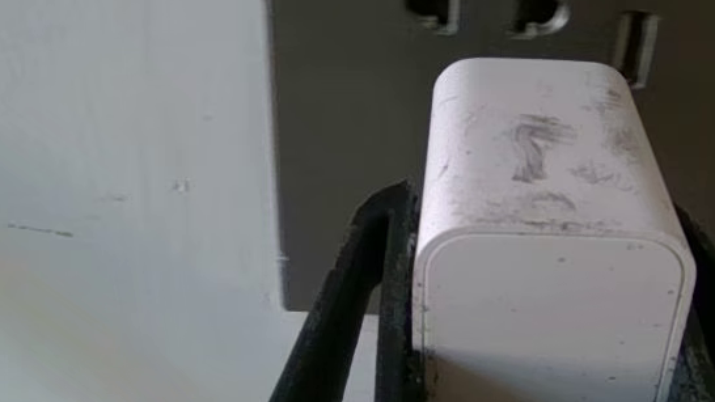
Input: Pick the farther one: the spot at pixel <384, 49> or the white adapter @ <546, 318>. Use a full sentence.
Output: Between the spot at pixel <384, 49> and the white adapter @ <546, 318>, the greater distance from the camera belongs to the spot at pixel <384, 49>.
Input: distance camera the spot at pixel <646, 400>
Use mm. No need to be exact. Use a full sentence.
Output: The spot at pixel <646, 400> lies at roughly 98 millimeters from the camera.
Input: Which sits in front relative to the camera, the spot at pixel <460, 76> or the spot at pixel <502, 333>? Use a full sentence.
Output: In the comparison between the spot at pixel <460, 76> and the spot at pixel <502, 333>, the closer to the camera is the spot at pixel <502, 333>.
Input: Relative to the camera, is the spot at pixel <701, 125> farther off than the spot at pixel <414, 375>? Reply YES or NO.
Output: YES
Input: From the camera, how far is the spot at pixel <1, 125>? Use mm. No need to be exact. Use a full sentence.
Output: In this image, the depth of the spot at pixel <1, 125> is roughly 174 millimeters.
